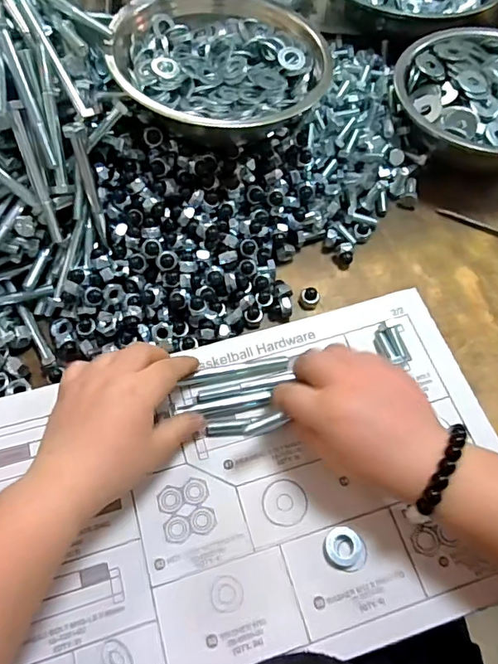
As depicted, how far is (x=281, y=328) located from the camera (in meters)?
0.410

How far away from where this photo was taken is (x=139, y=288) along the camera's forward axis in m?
0.414

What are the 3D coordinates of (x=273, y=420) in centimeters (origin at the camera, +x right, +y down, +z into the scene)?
(1.5, 5.7, 33.0)

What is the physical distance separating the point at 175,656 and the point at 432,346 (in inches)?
11.08

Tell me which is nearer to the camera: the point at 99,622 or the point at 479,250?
the point at 99,622

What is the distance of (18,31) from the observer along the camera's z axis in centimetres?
36.4

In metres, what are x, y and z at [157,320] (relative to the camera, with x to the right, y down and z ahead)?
(-0.075, -0.010, 0.410)

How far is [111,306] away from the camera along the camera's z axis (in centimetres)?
41.3

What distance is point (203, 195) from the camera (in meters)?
0.415

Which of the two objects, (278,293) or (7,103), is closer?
(7,103)

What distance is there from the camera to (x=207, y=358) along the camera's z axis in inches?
15.56

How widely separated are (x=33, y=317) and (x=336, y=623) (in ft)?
1.035

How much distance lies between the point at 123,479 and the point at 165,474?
0.188ft

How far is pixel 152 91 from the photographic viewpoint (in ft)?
1.297

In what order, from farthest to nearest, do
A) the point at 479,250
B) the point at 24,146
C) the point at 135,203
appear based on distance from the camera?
the point at 479,250
the point at 135,203
the point at 24,146

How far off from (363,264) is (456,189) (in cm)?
13.4

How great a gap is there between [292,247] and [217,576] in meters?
0.265

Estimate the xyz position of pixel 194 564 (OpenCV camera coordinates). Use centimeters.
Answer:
(-3.6, 15.1, 33.5)

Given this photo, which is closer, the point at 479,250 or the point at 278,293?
the point at 278,293

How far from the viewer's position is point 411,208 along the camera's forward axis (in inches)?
19.10

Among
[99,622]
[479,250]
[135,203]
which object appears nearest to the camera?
[99,622]

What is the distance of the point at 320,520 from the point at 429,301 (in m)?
0.212

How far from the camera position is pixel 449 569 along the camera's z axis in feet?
1.116
